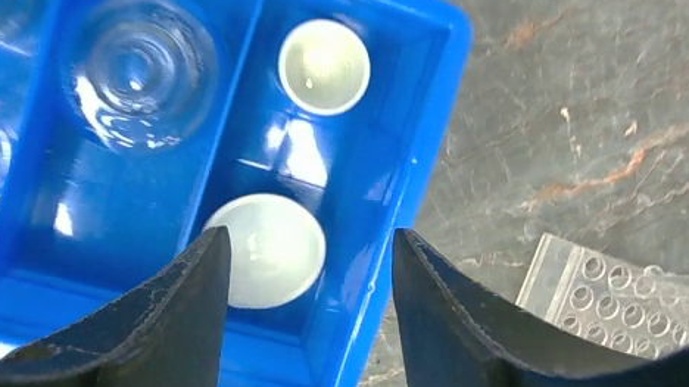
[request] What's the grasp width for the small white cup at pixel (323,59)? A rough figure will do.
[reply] 4 cm
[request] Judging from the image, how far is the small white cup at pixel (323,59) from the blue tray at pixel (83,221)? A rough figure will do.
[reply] 16 cm
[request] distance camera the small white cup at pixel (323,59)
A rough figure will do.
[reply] 28 cm
